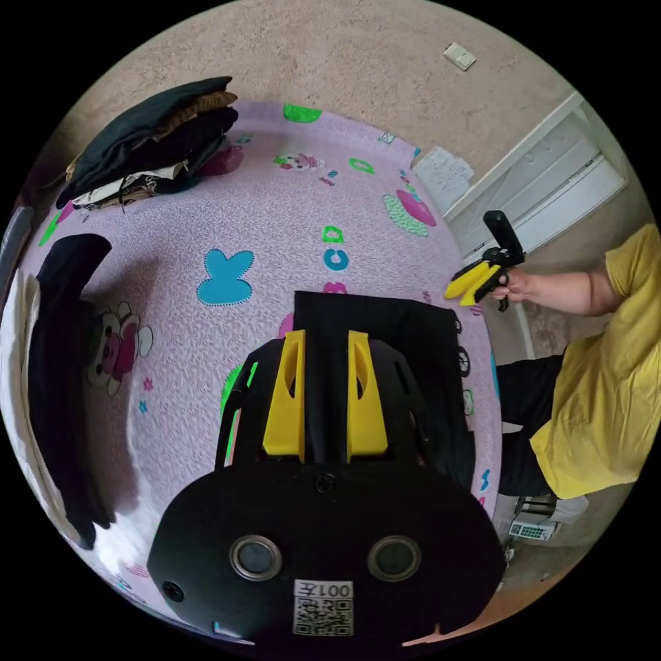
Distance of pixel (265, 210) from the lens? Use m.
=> 0.247 m
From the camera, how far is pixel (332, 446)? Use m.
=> 0.174 m
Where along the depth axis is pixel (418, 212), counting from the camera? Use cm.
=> 38.6 cm
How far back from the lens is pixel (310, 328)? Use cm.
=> 20.7 cm
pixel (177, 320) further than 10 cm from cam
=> Yes
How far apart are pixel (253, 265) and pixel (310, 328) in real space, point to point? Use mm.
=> 107 mm
